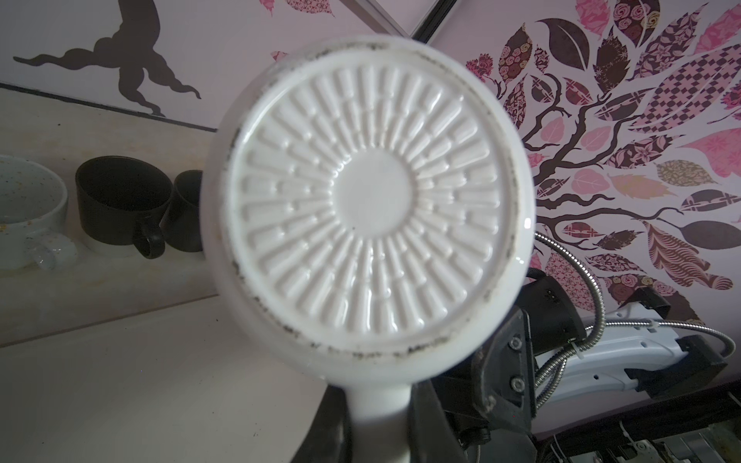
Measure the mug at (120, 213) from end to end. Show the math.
Physical size ~ 12.8 cm
Opposite edges: (118, 256), (125, 157)
Size in the image = sqrt((125 - 118)**2 + (256 - 157)**2) = 99 px
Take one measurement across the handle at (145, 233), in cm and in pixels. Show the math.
Physical size ~ 5.1 cm
Opposite edges: (141, 217), (153, 258)
Size in the image = sqrt((153 - 141)**2 + (258 - 217)**2) = 43 px
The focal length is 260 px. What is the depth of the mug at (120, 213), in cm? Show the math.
Depth = focal length * physical size / size in the image = 260 * 12.8 / 99 = 33.6 cm
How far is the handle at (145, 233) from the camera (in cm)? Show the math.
Depth = focal length * physical size / size in the image = 260 * 5.1 / 43 = 30.8 cm
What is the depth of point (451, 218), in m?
0.07
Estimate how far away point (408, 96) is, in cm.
7.4
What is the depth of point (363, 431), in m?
0.06
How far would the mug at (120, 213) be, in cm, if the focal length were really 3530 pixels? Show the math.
Depth = focal length * physical size / size in the image = 3530 * 12.8 / 99 = 456.4 cm
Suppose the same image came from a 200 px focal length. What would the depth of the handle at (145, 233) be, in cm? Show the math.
Depth = focal length * physical size / size in the image = 200 * 5.1 / 43 = 23.7 cm
